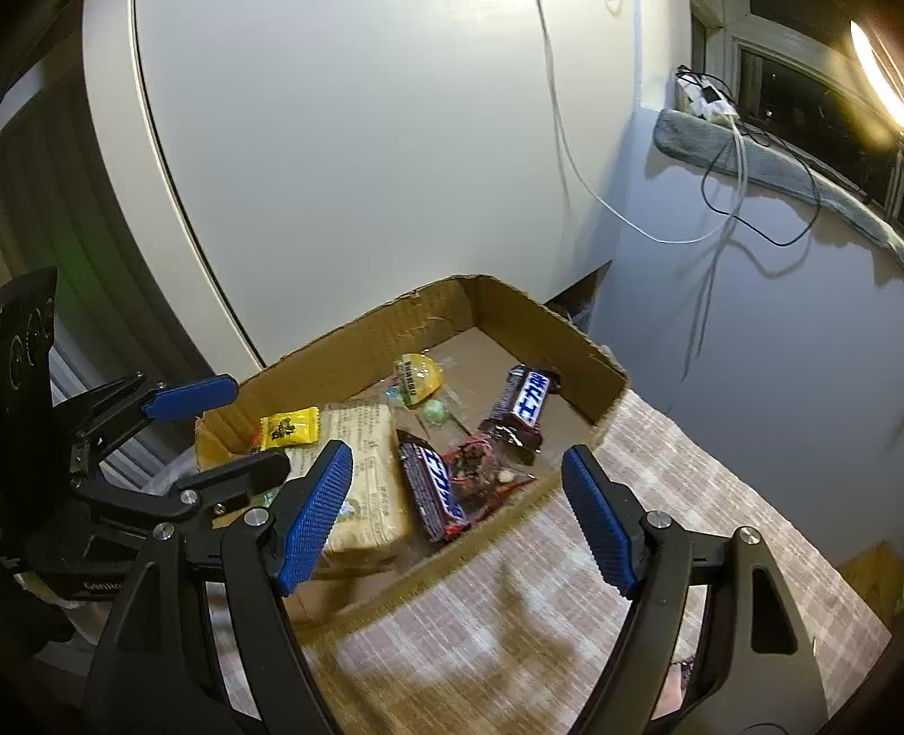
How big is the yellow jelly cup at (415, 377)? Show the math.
Real size ≈ 3.5 cm
Endpoints: (396, 387), (439, 367)
Apparent size = √((439 − 396)² + (387 − 367)²) = 47 px
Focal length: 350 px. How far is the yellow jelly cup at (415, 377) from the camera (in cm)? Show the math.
Depth = focal length × real size / apparent size = 350 × 3.5 / 47 = 26.1 cm
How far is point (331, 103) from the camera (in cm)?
19.2
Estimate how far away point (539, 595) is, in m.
0.163
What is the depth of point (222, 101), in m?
0.141
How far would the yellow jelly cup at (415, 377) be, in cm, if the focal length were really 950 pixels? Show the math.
Depth = focal length × real size / apparent size = 950 × 3.5 / 47 = 70.7 cm
